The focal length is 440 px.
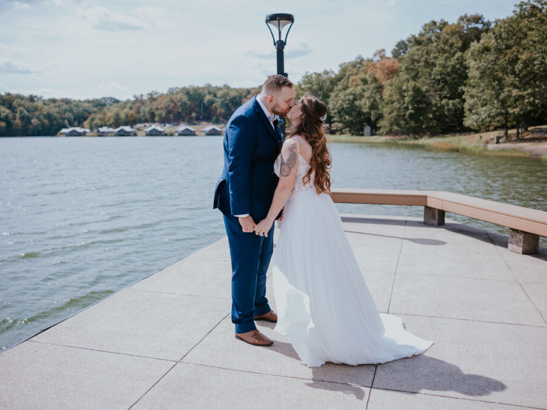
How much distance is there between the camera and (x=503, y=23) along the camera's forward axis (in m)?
41.5

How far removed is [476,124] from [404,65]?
25097mm

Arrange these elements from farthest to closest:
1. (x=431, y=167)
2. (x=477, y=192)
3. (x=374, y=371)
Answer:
(x=431, y=167), (x=477, y=192), (x=374, y=371)

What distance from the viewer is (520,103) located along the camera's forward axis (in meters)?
40.4

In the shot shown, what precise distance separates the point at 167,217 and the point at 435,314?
37.5 ft

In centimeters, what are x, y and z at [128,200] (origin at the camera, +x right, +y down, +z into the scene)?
(-614, -20, 1870)

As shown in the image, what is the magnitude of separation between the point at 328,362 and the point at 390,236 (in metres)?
4.68

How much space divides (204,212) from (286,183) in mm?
12846

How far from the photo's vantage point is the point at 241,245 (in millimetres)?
3661

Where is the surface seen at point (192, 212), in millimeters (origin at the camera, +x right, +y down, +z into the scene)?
(-2905, 279, 15787)

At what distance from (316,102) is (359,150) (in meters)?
48.0

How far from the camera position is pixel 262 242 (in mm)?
3943

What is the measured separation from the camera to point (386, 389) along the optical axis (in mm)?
3044

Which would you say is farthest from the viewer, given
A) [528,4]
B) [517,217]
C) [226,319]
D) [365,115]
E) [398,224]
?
[365,115]

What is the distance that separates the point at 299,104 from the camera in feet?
11.5

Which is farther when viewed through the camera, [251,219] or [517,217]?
[517,217]

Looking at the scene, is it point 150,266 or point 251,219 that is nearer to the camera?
point 251,219

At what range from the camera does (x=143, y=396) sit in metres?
2.98

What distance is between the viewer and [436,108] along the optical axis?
5895 centimetres

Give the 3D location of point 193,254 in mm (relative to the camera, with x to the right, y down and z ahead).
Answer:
(-1216, 749, 6707)

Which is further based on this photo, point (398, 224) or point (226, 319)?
point (398, 224)

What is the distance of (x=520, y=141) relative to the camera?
137 feet

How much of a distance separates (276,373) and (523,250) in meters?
4.93
